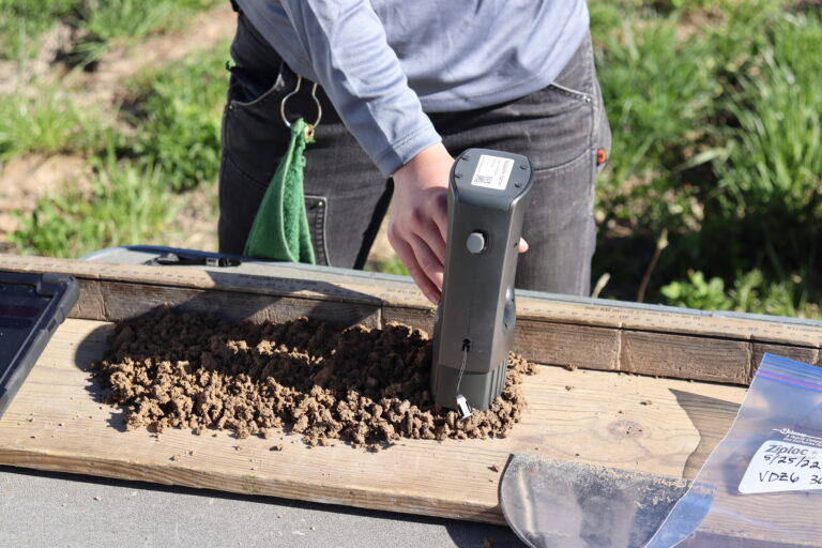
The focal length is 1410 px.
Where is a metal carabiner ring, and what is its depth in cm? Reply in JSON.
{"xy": [293, 93], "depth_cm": 157.9}
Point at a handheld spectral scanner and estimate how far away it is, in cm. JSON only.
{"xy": [478, 277], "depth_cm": 123.2}
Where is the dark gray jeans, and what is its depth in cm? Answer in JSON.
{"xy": [367, 194], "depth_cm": 167.4}
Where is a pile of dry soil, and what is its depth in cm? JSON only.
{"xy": [288, 381], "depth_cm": 137.2}
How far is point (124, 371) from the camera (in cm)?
139.3
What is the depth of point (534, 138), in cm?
160.2
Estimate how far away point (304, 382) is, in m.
1.369
